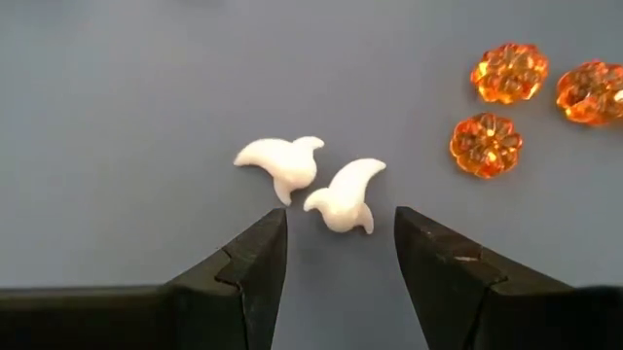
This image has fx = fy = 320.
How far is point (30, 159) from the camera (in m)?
0.130
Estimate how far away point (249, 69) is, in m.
0.132
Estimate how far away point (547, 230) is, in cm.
11.0
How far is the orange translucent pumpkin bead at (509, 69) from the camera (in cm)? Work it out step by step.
Physical size ≈ 2.2 cm
Endpoints: (508, 103), (511, 43)
Size in pixels = √((511 - 508)² + (103 - 43)²) = 60 px
Distance from the camera = focal length × physical size / size in pixels = 320 × 2.2 / 60 = 11.7 cm
